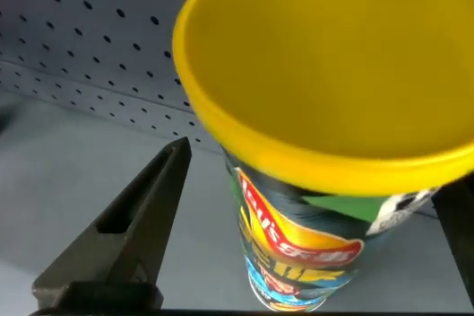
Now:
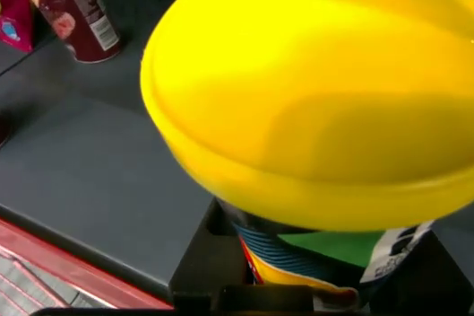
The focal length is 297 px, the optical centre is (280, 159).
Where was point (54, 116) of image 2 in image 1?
out of view
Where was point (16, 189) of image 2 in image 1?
out of view
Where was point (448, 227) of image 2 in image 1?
out of view
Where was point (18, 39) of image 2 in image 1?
out of view
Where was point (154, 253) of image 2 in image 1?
out of view
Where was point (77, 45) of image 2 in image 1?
out of view
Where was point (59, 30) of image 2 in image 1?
out of view
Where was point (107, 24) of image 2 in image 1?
out of view
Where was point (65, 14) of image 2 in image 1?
out of view
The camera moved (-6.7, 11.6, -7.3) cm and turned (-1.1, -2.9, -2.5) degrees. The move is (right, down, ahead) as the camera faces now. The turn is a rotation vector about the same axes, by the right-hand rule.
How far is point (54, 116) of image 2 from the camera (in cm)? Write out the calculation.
In image 1: out of view, so can't triangulate
Estimated depth: about 31.4 cm
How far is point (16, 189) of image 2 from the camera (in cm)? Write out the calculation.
In image 1: out of view, so can't triangulate
Estimated depth: about 26.2 cm
